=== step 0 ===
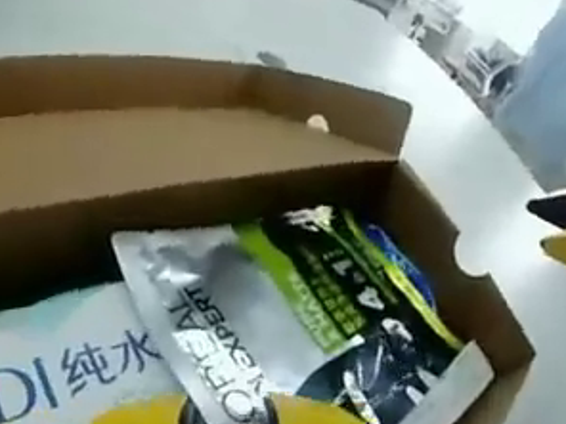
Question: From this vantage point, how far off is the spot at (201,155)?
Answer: 7.1 inches

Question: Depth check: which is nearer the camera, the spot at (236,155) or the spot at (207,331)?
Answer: the spot at (207,331)

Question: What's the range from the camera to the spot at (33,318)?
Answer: 4.3 inches

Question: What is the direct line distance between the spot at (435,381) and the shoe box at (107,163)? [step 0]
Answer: 7.0 inches

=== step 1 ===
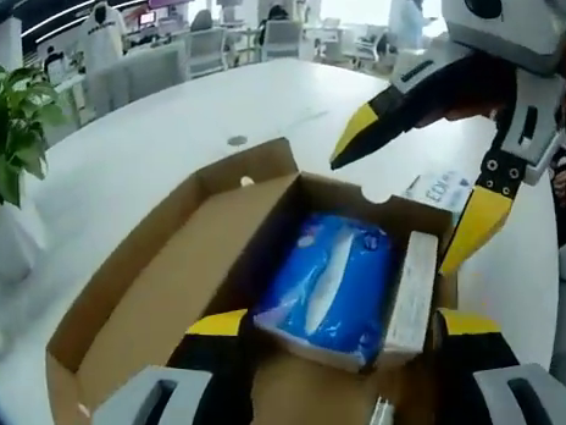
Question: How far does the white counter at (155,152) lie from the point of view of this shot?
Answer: 18.7 inches

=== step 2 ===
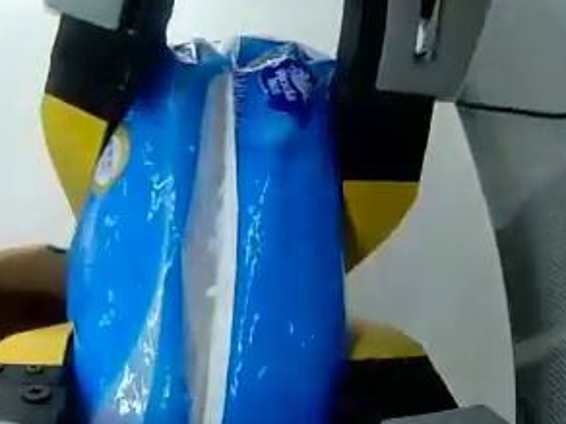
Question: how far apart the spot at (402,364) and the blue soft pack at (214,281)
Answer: 1.9 inches

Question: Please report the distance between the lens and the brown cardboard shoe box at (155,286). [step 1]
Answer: 8.8 inches

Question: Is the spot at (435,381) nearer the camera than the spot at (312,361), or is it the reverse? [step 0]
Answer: the spot at (312,361)

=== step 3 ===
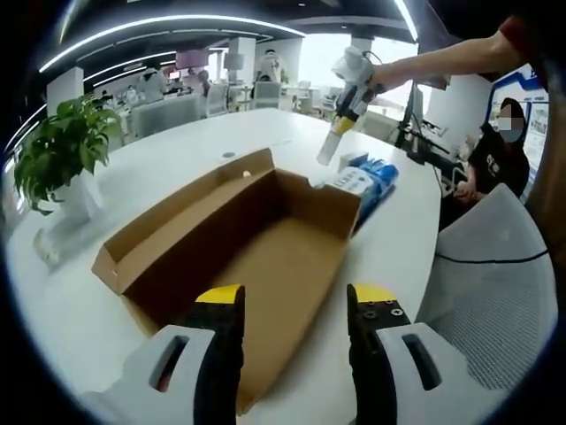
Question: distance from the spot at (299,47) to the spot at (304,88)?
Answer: 61.0 inches

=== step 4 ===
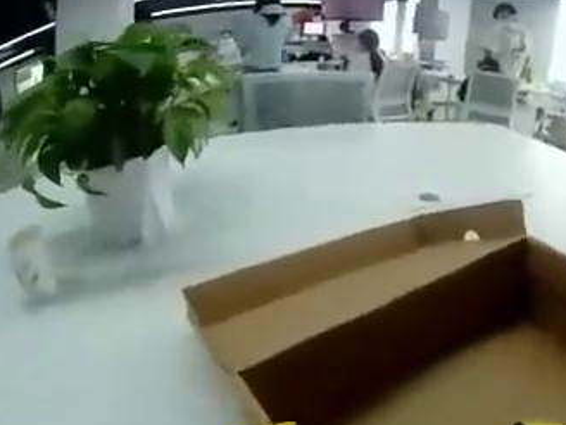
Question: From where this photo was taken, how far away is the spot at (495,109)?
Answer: 97.7 inches

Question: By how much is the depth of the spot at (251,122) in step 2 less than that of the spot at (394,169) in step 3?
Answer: 13.4 inches

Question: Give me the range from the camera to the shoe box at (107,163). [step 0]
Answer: 6.0 inches

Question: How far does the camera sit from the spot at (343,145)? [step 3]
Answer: 27.5 inches

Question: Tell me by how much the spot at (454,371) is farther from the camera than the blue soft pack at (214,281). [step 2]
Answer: 5.9 inches

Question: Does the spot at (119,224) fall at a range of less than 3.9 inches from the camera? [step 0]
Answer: no

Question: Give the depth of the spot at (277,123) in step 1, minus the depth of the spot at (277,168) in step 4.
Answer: -8.9 inches

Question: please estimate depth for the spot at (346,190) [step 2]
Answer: 4.0 inches

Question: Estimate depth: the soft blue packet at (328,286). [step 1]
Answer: 7.4 inches

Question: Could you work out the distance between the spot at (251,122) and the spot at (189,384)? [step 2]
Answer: 2.4 inches

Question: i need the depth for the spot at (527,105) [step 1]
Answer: 3.1 inches

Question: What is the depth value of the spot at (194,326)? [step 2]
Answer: 3.1 inches

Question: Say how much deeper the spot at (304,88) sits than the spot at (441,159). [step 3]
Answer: 86.3 inches

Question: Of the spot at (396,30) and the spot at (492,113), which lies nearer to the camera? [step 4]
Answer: the spot at (492,113)

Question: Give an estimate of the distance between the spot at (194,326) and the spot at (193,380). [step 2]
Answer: 0.4 inches

